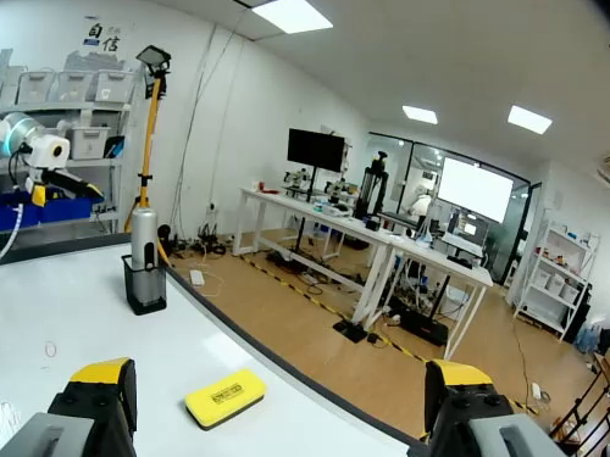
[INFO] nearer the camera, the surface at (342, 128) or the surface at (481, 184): The surface at (481, 184).
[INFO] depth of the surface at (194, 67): 2.19 metres.
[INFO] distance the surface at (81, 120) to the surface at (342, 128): 4.50 metres.
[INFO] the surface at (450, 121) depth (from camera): 3.89 metres.
